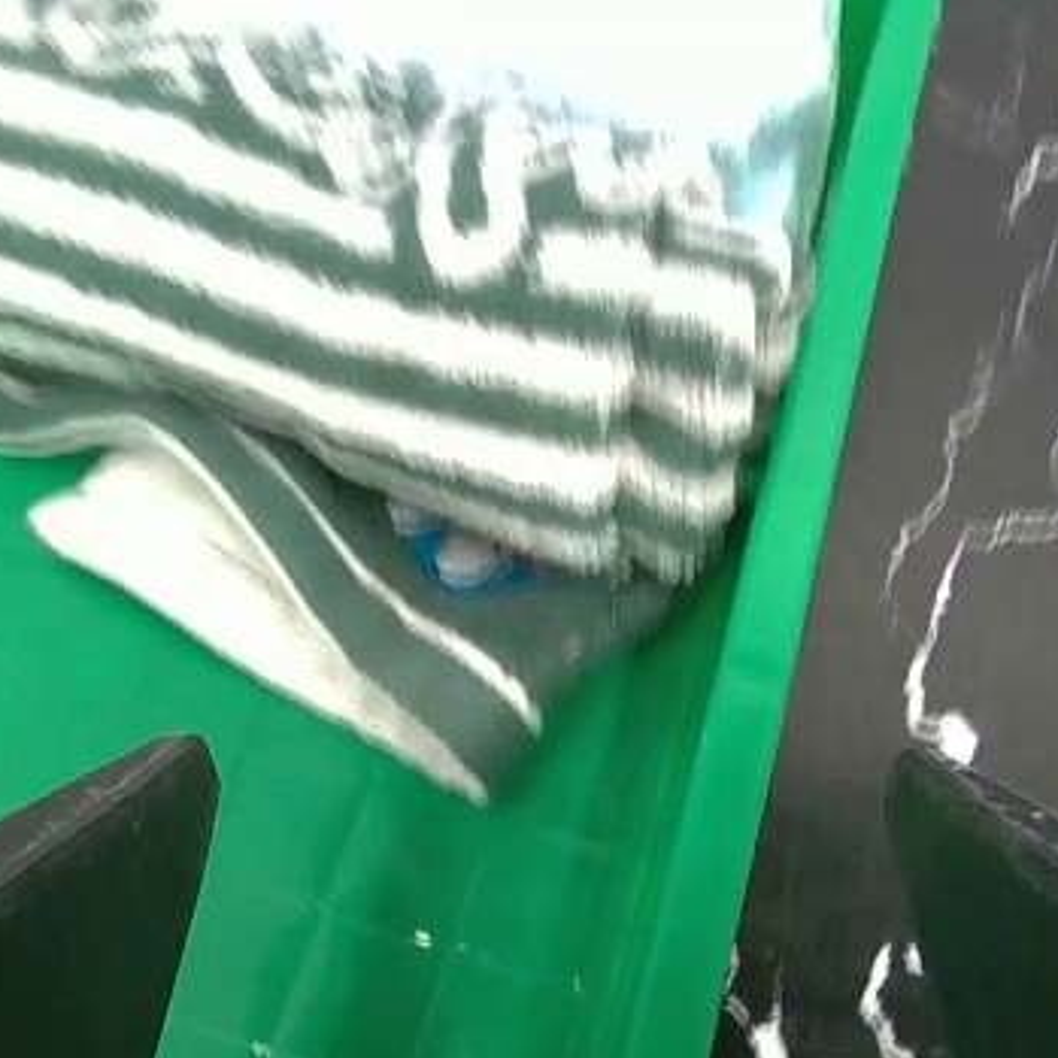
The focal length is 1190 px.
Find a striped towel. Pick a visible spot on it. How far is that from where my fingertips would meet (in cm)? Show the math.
Where the fingertips would meet: at (550, 792), depth: about 14.9 cm
Striped towel: at (504, 307), depth: about 19.2 cm
Ahead = object depth - fingertip depth = 19.2 - 14.9 = 4.3 cm
Right of the fingertips: about -0.8 cm
Down from the fingertips: about -7.3 cm
Straight-line distance = sqrt(ahead^2 + right^2 + down^2) = sqrt(4.3^2 + (-0.8)^2 + (-7.3)^2) = 8.5 cm
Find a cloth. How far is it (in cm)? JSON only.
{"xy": [280, 565], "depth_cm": 22.0}
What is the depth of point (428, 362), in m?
0.198
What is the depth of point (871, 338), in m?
0.299
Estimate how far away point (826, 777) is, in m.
0.242
